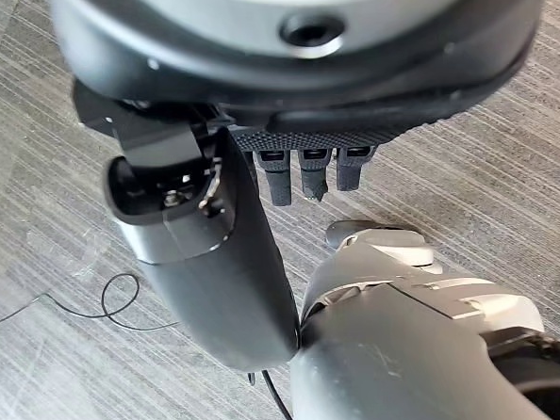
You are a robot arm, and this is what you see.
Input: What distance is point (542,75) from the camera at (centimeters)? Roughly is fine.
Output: Around 52 cm
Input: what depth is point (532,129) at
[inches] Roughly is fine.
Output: Around 21 in
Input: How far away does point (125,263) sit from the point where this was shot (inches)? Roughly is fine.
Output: Around 27 in
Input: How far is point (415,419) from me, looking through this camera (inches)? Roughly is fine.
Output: Around 4 in
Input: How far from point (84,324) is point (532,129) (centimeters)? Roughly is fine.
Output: Around 108 cm
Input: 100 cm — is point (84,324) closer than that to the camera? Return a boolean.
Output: True
